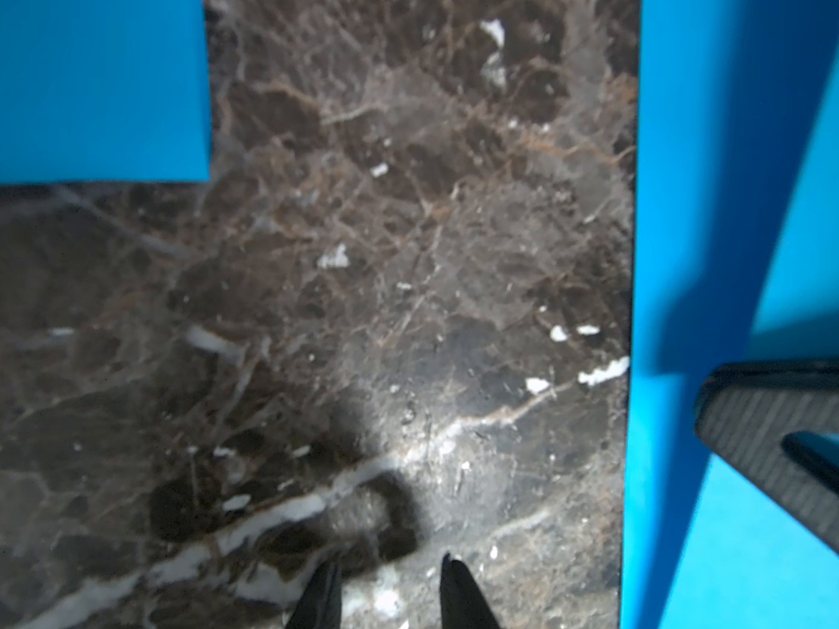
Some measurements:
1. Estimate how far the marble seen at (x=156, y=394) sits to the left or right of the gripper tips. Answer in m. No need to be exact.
Maybe 0.04 m left.
